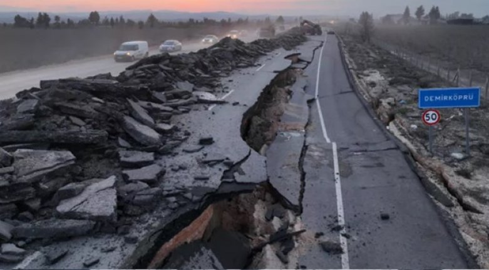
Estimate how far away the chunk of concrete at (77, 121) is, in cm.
875.0
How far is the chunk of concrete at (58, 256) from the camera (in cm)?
510.9
